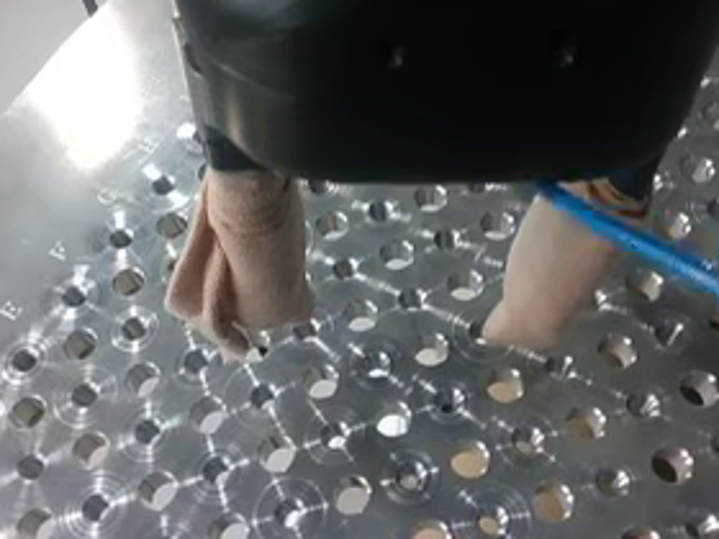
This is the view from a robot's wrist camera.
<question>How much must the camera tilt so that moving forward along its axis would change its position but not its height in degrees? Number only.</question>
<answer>62</answer>
